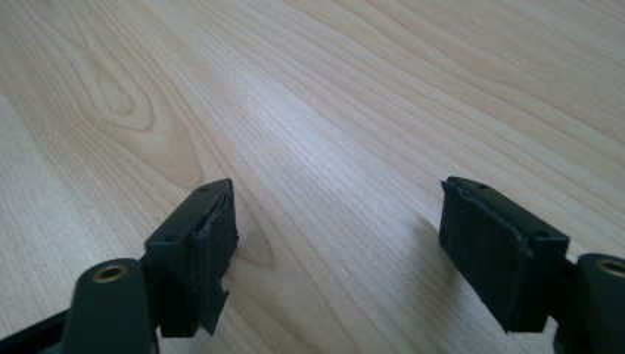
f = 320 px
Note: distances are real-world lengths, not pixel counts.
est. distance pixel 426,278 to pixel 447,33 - 12.6 centimetres
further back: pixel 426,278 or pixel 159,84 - pixel 159,84
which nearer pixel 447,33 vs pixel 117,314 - pixel 117,314
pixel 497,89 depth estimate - 14.5 centimetres
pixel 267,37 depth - 16.1 centimetres
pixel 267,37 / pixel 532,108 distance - 12.7 centimetres
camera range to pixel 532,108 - 13.9 centimetres
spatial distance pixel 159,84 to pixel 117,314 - 11.8 centimetres
